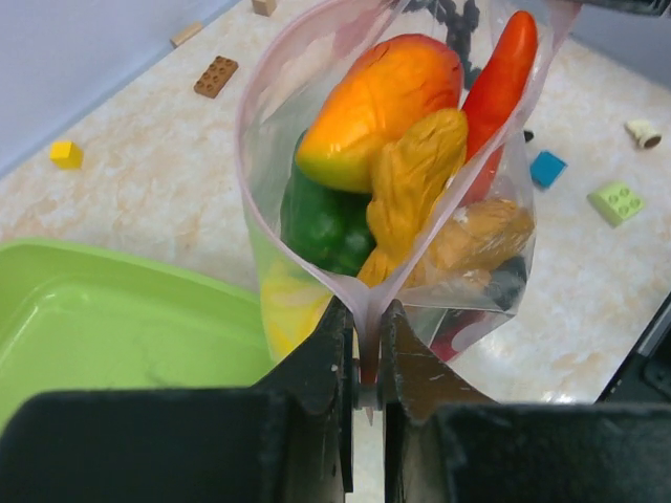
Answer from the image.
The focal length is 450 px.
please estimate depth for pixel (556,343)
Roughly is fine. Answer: 45 cm
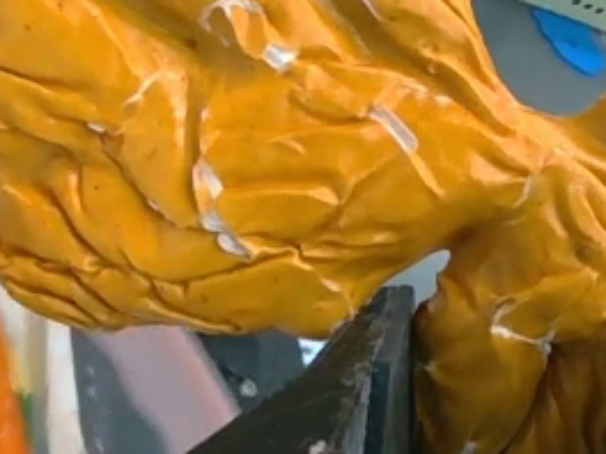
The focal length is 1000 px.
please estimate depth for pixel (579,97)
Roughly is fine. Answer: 84 cm
